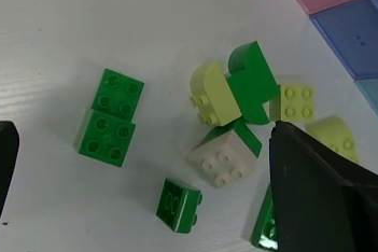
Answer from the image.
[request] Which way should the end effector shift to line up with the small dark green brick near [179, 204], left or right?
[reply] right
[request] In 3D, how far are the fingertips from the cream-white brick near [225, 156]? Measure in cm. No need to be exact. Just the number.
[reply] 17
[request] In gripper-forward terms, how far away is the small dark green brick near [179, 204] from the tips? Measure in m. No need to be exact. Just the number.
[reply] 0.05
